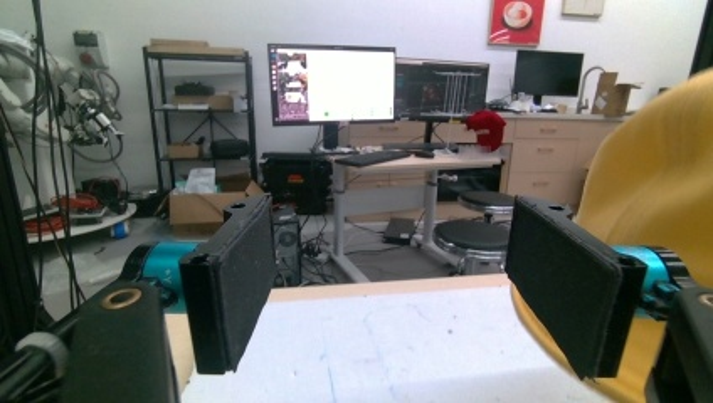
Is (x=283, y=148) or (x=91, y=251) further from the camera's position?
(x=283, y=148)

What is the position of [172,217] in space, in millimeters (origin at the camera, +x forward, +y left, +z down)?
(2429, 1232, 109)

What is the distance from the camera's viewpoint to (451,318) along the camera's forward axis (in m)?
0.450

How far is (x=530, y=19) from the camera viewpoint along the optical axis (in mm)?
3227

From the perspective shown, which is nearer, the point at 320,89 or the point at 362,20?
the point at 320,89

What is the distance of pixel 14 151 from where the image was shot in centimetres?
208.9

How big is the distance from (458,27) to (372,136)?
1.366 meters

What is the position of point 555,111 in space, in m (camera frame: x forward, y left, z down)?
(3.060, -1.676, -0.755)

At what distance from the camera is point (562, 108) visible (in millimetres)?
3102

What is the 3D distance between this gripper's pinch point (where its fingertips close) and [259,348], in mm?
332

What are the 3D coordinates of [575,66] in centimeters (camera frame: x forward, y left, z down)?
(319.5, -193.2, -119.1)

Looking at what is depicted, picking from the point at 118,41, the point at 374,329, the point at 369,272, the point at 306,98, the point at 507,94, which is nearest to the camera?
the point at 374,329

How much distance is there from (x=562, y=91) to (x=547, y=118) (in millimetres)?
576

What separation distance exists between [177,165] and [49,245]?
1.018 metres

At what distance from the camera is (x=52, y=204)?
2254mm

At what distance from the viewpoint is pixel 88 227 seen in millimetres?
2231

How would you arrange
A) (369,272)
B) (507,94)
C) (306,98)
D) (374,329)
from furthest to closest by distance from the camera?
(507,94), (369,272), (306,98), (374,329)

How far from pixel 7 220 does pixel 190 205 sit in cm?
154.1

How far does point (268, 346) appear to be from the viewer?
0.390 m

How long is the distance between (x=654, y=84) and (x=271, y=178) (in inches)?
147.16

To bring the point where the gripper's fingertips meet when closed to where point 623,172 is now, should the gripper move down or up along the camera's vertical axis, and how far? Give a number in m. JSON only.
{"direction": "up", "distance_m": 0.020}

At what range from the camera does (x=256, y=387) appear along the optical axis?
334 mm

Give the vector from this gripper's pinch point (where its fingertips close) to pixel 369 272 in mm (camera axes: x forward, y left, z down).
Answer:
(1918, -58, 392)

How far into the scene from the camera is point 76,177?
2.763 metres

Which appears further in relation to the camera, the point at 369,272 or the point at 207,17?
the point at 207,17

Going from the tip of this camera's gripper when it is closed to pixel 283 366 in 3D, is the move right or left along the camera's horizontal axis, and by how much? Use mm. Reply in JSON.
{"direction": "left", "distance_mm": 82}

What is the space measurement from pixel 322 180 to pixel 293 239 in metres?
1.128
